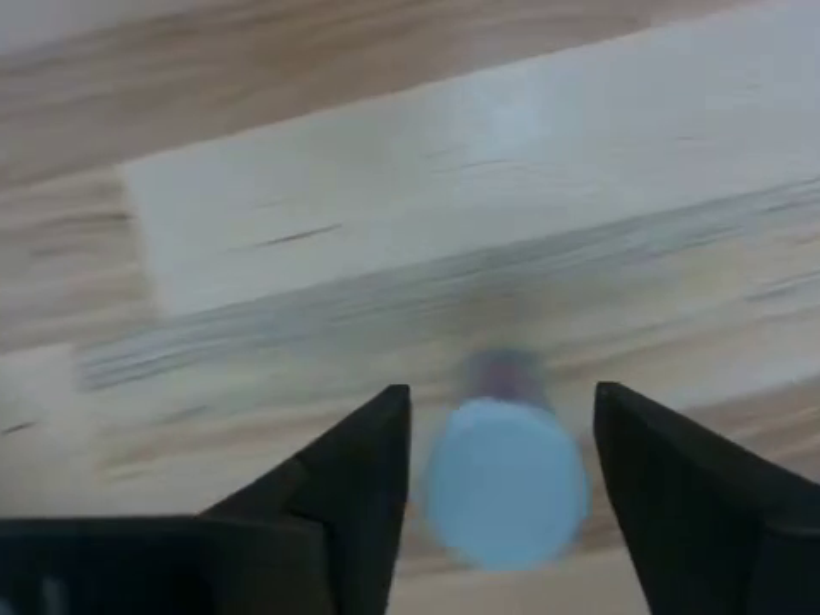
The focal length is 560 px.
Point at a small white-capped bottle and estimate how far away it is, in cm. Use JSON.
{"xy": [501, 484], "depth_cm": 8.6}
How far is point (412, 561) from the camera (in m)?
0.158
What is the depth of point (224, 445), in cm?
15.8
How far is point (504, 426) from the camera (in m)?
0.086
